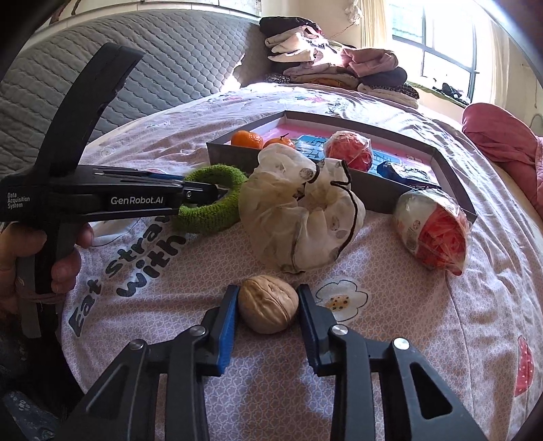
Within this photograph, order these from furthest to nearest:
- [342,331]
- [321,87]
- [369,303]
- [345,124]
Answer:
[321,87]
[345,124]
[369,303]
[342,331]

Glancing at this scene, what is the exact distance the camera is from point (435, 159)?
0.25m

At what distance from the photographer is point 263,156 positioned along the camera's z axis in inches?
5.50

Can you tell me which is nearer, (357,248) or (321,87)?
(357,248)

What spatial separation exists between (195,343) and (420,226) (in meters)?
0.14

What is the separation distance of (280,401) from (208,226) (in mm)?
122

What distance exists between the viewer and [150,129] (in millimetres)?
392

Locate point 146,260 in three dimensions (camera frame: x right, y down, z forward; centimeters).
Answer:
(-9.7, 1.8, 14.3)

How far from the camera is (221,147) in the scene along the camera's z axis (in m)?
0.21

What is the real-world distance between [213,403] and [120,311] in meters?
0.09

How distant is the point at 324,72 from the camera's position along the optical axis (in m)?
0.96

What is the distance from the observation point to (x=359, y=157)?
0.17 metres

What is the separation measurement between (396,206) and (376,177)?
30 mm

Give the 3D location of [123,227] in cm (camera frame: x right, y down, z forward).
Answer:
(-14.2, -1.0, 16.6)

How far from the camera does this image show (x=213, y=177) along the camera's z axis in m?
0.19

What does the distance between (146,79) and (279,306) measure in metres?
0.90

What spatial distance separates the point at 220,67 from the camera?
0.80 m

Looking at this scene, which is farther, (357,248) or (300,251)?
(357,248)

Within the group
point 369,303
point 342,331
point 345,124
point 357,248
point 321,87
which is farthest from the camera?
point 321,87

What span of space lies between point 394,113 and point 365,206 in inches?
22.92

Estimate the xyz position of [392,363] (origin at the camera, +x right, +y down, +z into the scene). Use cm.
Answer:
(4.6, 4.7, 5.7)

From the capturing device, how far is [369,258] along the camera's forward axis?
133 mm

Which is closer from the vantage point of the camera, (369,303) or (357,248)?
(369,303)
